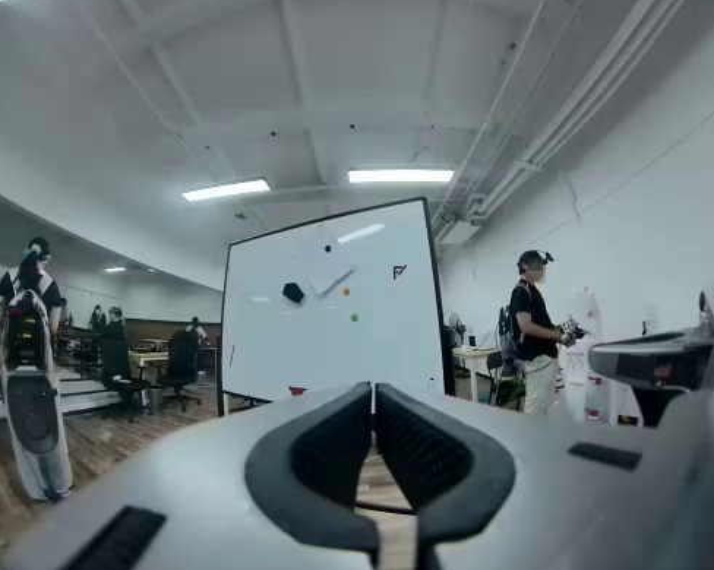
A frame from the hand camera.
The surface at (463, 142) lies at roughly 2751 millimetres from the camera.
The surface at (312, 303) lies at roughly 1029 millimetres from the camera.
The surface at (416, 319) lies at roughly 837 millimetres from the camera.
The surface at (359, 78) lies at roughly 1930 millimetres from the camera.
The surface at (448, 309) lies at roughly 5314 millimetres from the camera.
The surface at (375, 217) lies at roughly 992 millimetres from the camera.
